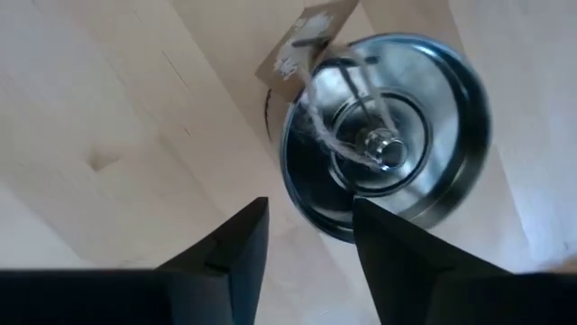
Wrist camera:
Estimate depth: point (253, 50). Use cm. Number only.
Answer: 16.9
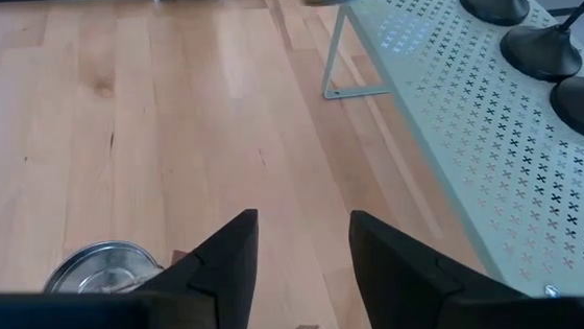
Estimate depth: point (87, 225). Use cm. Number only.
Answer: 32.1
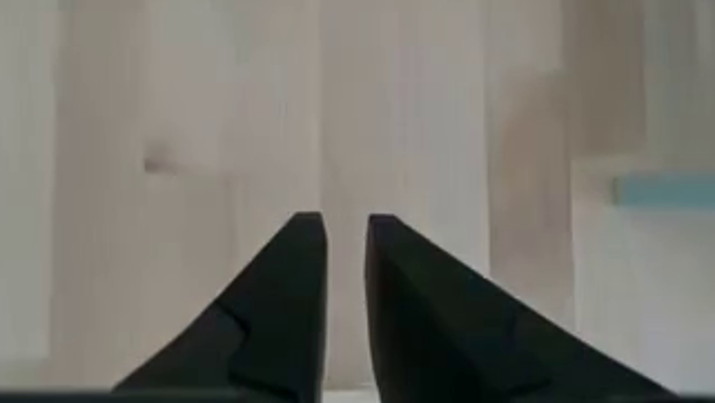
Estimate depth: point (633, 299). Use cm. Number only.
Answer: 43.0
